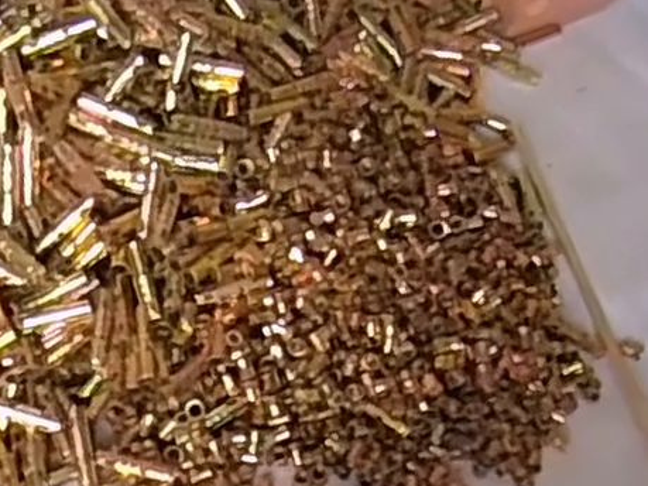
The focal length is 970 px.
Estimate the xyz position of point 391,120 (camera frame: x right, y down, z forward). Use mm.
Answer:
(38, -69, 549)

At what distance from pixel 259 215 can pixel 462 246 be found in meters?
0.107

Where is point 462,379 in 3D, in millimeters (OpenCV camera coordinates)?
(67, 66, 473)

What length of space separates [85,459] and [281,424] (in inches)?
3.74

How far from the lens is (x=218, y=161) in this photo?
49.1 cm

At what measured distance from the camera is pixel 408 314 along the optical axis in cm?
47.4

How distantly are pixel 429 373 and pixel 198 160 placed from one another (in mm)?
156

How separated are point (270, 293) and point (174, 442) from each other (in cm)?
8.6

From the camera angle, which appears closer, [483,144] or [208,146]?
[208,146]

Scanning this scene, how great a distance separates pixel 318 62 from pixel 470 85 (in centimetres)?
11.4

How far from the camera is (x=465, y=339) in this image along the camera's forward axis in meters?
0.476

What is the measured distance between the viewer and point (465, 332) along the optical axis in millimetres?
477

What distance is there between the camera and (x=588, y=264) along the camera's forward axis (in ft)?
1.776

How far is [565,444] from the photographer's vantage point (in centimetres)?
48.5

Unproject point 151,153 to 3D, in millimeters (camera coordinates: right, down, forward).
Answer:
(-85, -44, 479)

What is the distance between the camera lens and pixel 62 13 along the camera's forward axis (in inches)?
18.65

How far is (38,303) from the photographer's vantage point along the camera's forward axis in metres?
0.473

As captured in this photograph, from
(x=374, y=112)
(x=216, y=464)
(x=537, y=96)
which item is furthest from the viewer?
(x=537, y=96)

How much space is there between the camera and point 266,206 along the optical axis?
19.07 inches

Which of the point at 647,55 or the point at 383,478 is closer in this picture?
the point at 383,478

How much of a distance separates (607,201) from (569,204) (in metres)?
0.021

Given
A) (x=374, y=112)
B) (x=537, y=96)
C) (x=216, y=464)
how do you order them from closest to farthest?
(x=216, y=464) → (x=374, y=112) → (x=537, y=96)
